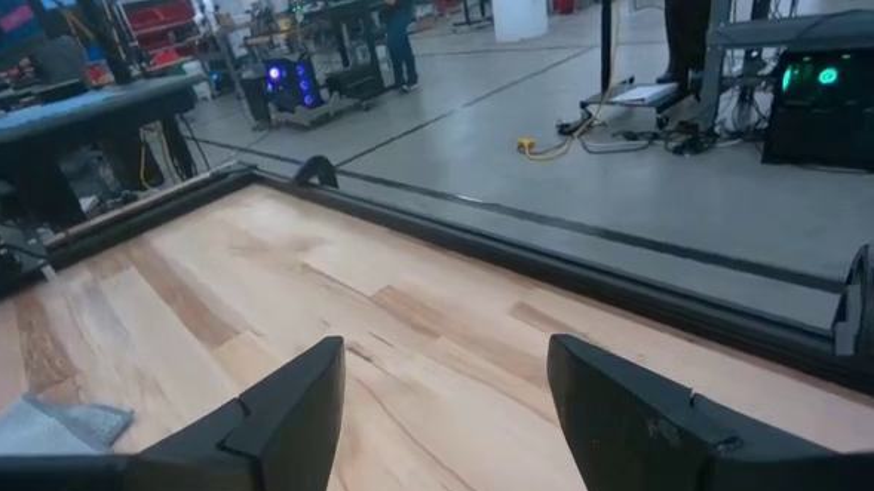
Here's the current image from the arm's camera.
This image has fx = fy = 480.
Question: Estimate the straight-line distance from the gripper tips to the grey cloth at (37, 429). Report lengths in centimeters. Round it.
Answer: 38 cm

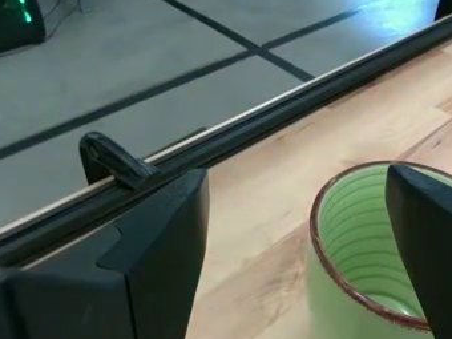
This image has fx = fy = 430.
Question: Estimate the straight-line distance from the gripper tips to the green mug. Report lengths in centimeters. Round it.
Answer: 8 cm

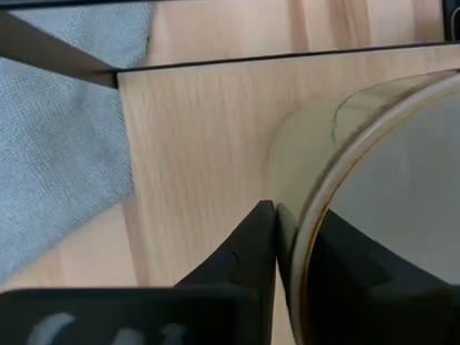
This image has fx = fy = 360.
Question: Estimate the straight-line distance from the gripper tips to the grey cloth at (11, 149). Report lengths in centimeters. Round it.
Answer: 18 cm

